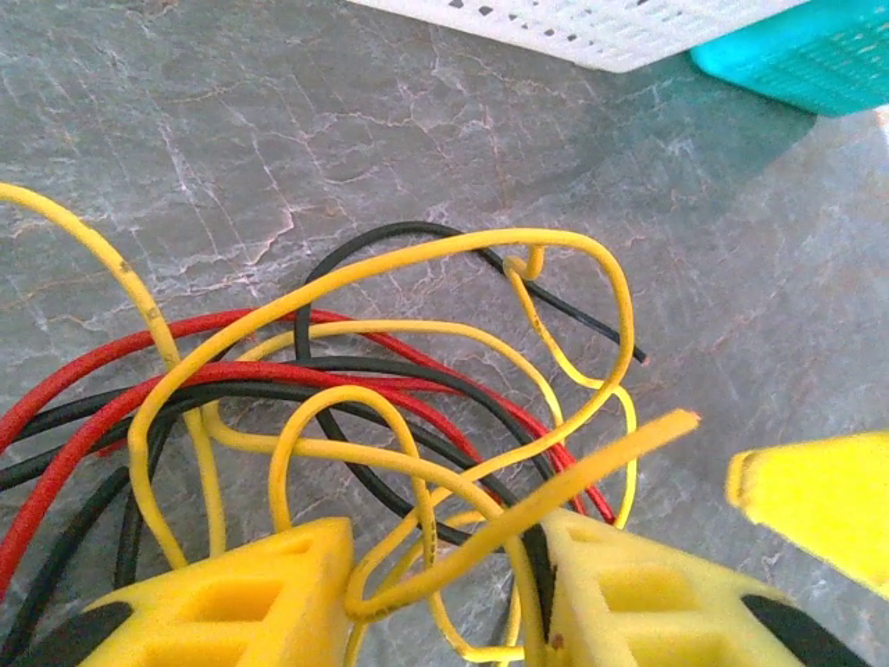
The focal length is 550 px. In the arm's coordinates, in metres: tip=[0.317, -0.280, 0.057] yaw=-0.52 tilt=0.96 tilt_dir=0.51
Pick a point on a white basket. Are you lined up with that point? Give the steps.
White basket: pixel (616, 35)
Where the gripper would land, going straight down: (335, 533)
Error right in the image: about 0.083 m
Error up in the image: about 0.171 m
Image right, in the arm's axes = (cos(yaw), sin(yaw)) = (cos(-0.52), sin(-0.52)) = (0.868, -0.497)
Image up, in the arm's axes = (-sin(yaw), cos(yaw)) = (0.497, 0.868)
Move = error right * image right + error up * image up = 0.083 * (0.868, -0.497) + 0.171 * (0.497, 0.868) = (0.157, 0.107) m
Target = tip + move = (0.317, -0.280) + (0.157, 0.107) = (0.474, -0.173) m
Length of the move = sqrt(0.157^2 + 0.107^2) = 0.190 m
Lined up (within 0.02 m)? 0.190 >= 0.02, so no
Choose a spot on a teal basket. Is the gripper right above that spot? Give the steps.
Teal basket: pixel (816, 56)
Where the gripper would land, going straight down: (335, 533)
Error right in the image: about 0.229 m
Error up in the image: about 0.229 m
Image right, in the arm's axes = (cos(yaw), sin(yaw)) = (cos(-0.52), sin(-0.52)) = (0.868, -0.497)
Image up, in the arm's axes = (-sin(yaw), cos(yaw)) = (0.497, 0.868)
Move = error right * image right + error up * image up = 0.229 * (0.868, -0.497) + 0.229 * (0.497, 0.868) = (0.313, 0.085) m
Target = tip + move = (0.317, -0.280) + (0.313, 0.085) = (0.630, -0.195) m
Length of the move = sqrt(0.313^2 + 0.085^2) = 0.324 m
Lined up (within 0.02 m)? 0.324 >= 0.02, so no
